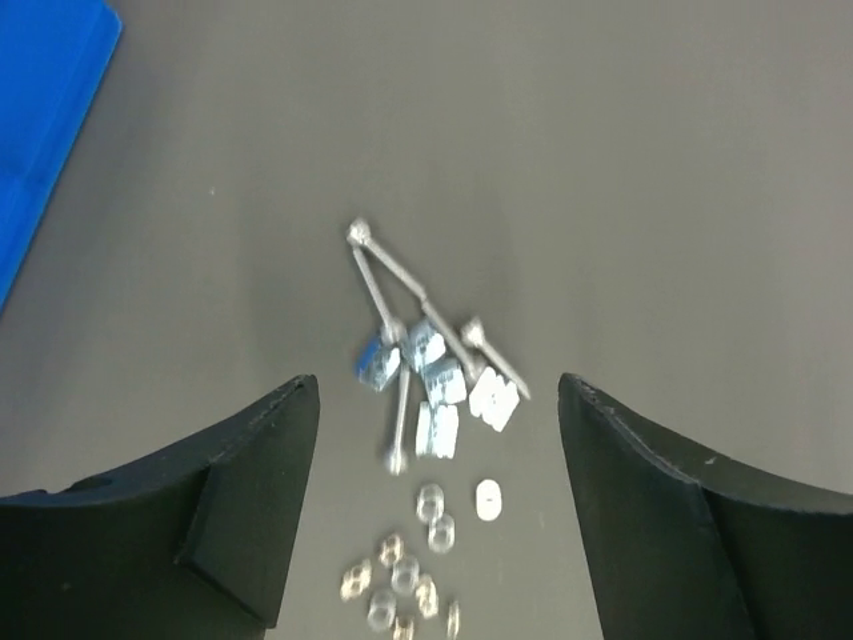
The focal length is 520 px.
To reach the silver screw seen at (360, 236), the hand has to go left.
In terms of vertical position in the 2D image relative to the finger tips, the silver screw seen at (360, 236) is further up.
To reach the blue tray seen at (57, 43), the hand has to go left.
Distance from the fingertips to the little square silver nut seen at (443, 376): 10.8 centimetres.
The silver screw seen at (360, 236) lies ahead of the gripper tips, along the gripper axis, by 11.3 centimetres.
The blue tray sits 21.1 centimetres from the camera.
